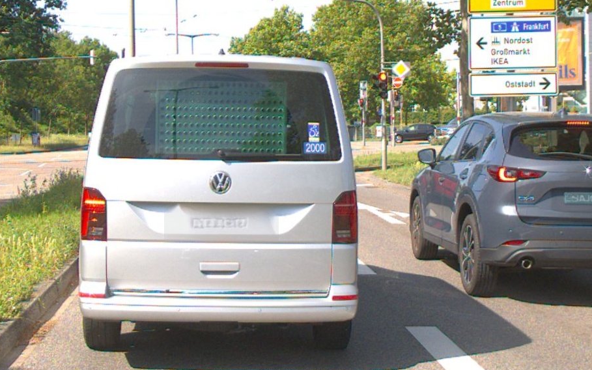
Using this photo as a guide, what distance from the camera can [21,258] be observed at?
979 centimetres

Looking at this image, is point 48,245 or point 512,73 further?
point 512,73

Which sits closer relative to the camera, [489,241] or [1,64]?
[489,241]

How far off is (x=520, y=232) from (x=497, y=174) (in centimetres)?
63

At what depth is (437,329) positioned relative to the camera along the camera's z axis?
8.13 m

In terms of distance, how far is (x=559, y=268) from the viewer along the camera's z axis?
924 centimetres

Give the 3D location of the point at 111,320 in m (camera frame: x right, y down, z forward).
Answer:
(-1.12, 0.79, 6.40)

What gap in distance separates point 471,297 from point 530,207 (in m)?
1.15

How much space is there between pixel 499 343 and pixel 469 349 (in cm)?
35

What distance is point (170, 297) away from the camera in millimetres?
6467

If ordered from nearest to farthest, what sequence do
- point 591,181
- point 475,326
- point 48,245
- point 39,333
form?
point 39,333 < point 475,326 < point 591,181 < point 48,245

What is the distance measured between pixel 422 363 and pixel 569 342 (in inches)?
55.3

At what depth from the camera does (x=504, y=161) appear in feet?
30.9

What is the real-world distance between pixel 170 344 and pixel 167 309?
0.68 feet

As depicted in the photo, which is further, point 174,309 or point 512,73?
point 512,73

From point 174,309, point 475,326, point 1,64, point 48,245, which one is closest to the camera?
point 174,309

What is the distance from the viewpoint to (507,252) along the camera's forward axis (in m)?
9.18

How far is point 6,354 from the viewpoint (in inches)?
264

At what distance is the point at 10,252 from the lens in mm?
9745

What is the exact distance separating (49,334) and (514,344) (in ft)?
10.9

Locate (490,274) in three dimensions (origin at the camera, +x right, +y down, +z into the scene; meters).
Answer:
(1.72, 0.75, 9.46)

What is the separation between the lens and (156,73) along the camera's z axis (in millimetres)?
6500

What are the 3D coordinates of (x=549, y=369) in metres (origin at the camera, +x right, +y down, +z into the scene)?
(1.63, 1.13, 6.94)
